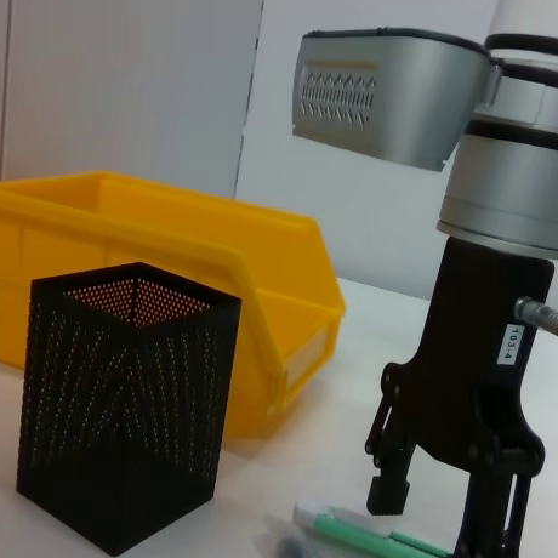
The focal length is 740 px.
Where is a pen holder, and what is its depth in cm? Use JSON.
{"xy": [130, 342], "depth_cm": 30.4}
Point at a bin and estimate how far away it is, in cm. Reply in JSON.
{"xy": [61, 225], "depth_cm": 44.6}
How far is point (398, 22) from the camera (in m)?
0.799
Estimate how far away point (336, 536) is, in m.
0.359
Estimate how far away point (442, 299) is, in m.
0.291
